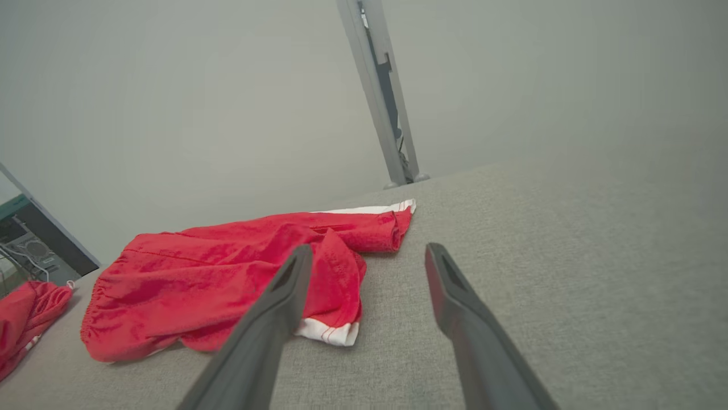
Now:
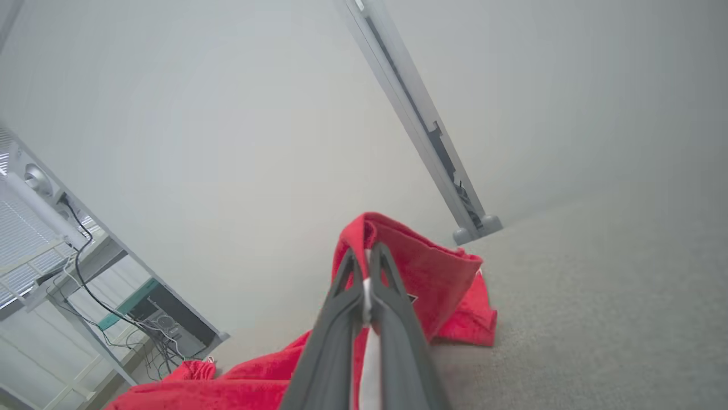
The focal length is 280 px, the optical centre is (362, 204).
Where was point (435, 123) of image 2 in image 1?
[386, 56]
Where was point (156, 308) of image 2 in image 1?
[24, 231]
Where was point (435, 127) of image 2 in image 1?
[386, 61]
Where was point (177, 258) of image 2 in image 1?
[49, 166]
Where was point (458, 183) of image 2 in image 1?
[398, 131]
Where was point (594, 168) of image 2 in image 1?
[526, 140]
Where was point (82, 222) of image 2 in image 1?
out of view
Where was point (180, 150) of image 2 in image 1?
[63, 21]
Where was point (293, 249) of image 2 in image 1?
[202, 177]
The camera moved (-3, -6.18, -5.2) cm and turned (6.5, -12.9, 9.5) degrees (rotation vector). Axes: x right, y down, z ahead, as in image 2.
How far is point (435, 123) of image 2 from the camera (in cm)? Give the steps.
Same point in image 1: (386, 56)
Lens distortion: small
Without the rotation = (386, 56) rotated by (-6.5, 12.9, -9.5) degrees = (426, 83)
Shift in y = 83 - 123 = -40 px
Pixels from centre = 83 - 204 = -121 px
Depth = (focal length * move down - pixels from centre * move ahead) / shift = (280 * (-6.18) - (-121) * (-5.2)) / (-40) = (-1730.4 - 629.2) / (-40) = -2359.6 / (-40) = 59.0 cm
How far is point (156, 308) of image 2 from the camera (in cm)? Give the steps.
Same point in image 1: (24, 231)
Lens distortion: too large to triangulate
Depth by eye ~ 120.8 cm
